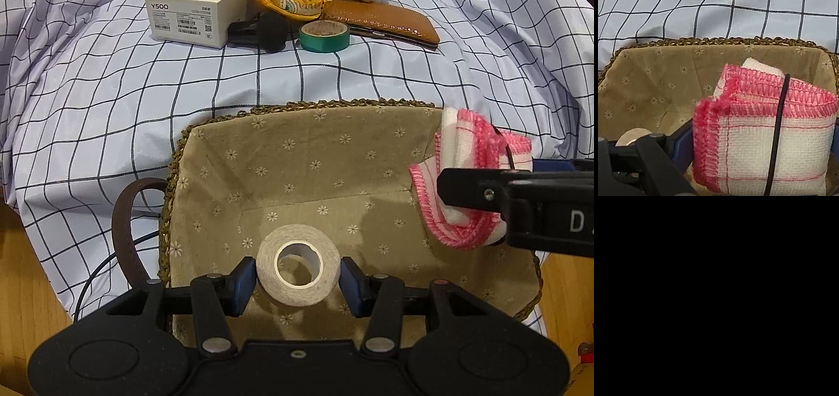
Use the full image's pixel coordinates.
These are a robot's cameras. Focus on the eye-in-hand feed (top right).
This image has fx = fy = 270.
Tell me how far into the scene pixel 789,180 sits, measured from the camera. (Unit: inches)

~4.6 in

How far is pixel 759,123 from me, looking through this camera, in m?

~0.119 m

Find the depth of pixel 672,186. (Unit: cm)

~6.8 cm

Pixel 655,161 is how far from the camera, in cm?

~8.1 cm

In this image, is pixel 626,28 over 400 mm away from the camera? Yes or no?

no

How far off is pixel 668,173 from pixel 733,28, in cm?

~21.3 cm

